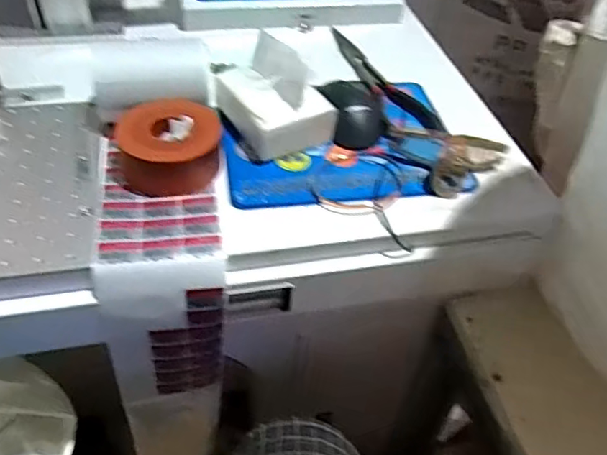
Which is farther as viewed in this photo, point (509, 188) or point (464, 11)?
point (464, 11)

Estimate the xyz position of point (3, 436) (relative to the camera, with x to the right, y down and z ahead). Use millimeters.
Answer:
(-410, 286, 745)

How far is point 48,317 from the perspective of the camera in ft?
1.55

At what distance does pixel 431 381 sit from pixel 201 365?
0.32 meters

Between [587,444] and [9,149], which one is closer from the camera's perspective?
[587,444]

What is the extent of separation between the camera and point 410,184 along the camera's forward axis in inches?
22.32

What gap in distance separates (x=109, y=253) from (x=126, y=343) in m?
0.10

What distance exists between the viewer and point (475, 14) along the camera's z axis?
3.870 feet

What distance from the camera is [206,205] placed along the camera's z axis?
53.4 cm

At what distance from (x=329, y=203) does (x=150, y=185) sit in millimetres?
177

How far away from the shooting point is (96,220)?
50.0cm

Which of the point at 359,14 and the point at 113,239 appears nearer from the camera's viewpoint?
the point at 113,239

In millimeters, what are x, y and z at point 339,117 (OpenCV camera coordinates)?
(40, -121, 601)

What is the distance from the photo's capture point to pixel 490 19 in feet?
3.84

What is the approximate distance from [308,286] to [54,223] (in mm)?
243

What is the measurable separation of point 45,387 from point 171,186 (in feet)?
1.19

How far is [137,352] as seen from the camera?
54.1cm

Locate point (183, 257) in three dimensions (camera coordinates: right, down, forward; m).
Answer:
(-0.107, 0.027, 0.487)

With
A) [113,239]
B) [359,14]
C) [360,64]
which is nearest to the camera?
[113,239]

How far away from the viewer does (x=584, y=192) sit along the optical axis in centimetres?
49.5

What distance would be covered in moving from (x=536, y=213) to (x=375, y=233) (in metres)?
0.18

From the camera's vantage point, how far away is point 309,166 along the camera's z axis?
22.83 inches

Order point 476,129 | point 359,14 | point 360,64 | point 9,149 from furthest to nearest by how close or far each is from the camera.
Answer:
point 359,14, point 360,64, point 476,129, point 9,149
